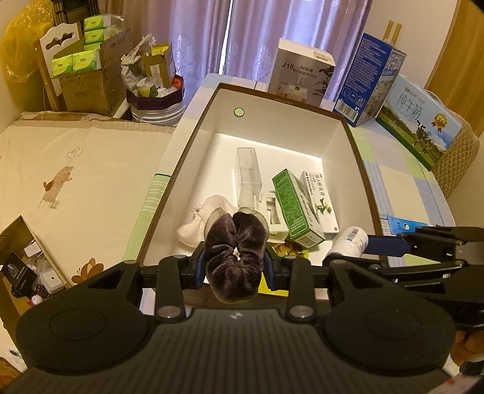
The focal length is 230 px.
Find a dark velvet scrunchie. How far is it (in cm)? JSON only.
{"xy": [234, 258], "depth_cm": 12.5}
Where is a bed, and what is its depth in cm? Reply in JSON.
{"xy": [76, 188], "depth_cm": 63.2}
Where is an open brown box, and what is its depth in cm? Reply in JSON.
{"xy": [360, 170], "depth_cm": 29.6}
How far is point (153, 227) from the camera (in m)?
0.190
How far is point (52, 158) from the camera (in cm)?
69.4
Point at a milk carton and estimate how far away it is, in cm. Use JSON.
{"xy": [417, 121], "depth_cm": 52.3}
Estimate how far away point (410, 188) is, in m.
0.470
